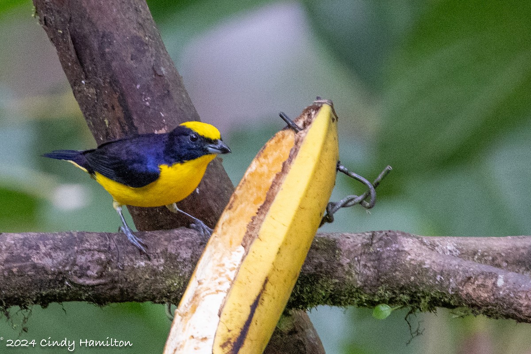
Depth to the bird, please.
Approx. 39.4 cm
What's the camera depth reading for the spot at pixel (409, 163)?
Approx. 39.6 cm
Using depth, how far is the spot at pixel (445, 80) from the bird at (151, 169)?
Approx. 16.8 cm
